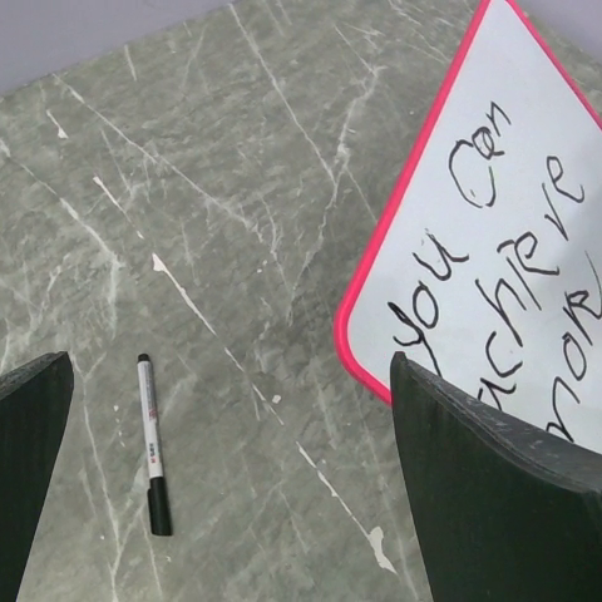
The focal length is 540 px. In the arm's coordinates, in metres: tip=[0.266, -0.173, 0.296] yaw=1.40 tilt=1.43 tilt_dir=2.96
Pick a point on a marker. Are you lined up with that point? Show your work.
Marker: at (154, 469)
Spot straight below the gripper: (224, 530)
Error right in the image ~ -0.054 m
Error up in the image ~ 0.040 m
Image right, in the arm's axes = (cos(yaw), sin(yaw)) = (cos(1.40), sin(1.40)) = (0.170, 0.985)
Image up, in the arm's axes = (-sin(yaw), cos(yaw)) = (-0.985, 0.170)
Move = error right * image right + error up * image up = -0.054 * (0.170, 0.985) + 0.040 * (-0.985, 0.170) = (-0.049, -0.046) m
New position = tip + move = (0.266, -0.173) + (-0.049, -0.046) = (0.217, -0.219) m
Distance to move = sqrt((-0.049)**2 + (-0.046)**2) = 0.067 m
Lined up (within 0.02 m)? 0.067 >= 0.02, so no
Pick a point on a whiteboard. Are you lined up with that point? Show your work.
Whiteboard: at (502, 282)
Spot straight below the gripper: (224, 530)
Error right in the image ~ 0.178 m
Error up in the image ~ 0.136 m
Image right, in the arm's axes = (cos(yaw), sin(yaw)) = (cos(1.40), sin(1.40)) = (0.170, 0.985)
Image up, in the arm's axes = (-sin(yaw), cos(yaw)) = (-0.985, 0.170)
Move = error right * image right + error up * image up = 0.178 * (0.170, 0.985) + 0.136 * (-0.985, 0.170) = (-0.104, 0.198) m
New position = tip + move = (0.266, -0.173) + (-0.104, 0.198) = (0.162, 0.025) m
Distance to move = sqrt((-0.104)**2 + 0.198**2) = 0.224 m
Lined up (within 0.02 m)? 0.224 >= 0.02, so no
